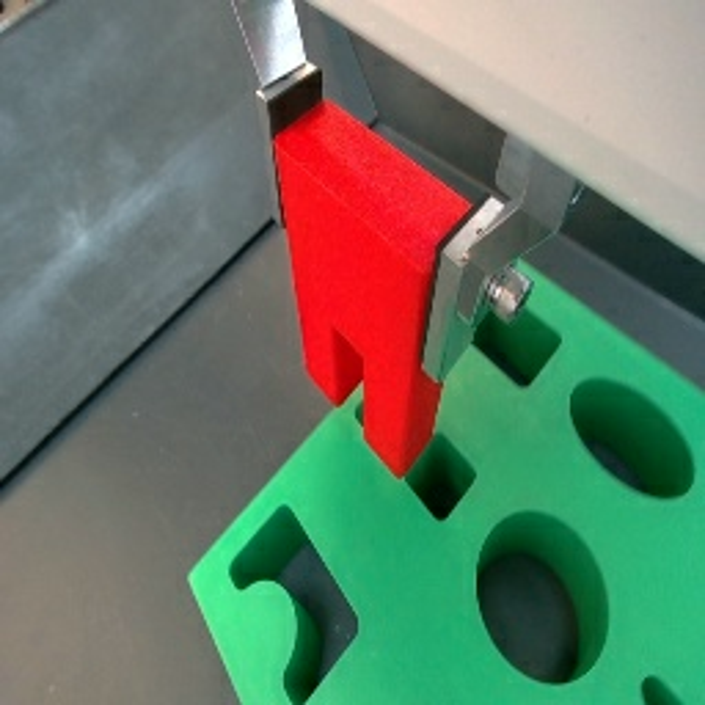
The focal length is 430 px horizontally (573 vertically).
> Not the pixel distance, the real one: how far is the spot at 276,618 from the spot at 210,430? Give it in mm. No need to be exact. Reply in plain English.
Looks like 139 mm.
> I want to know how far the spot at 574,304 is from the spot at 213,422. Give it in mm. No need to be exact. Reply in plain English.
About 244 mm.
> is the spot at 271,320 more distant from the lens than the spot at 574,304
Write 1 for yes and 0 for no.
1
> Quick sanity check: the spot at 210,430 more than 100 mm out from the camera? Write 1 for yes and 0 for no.
1
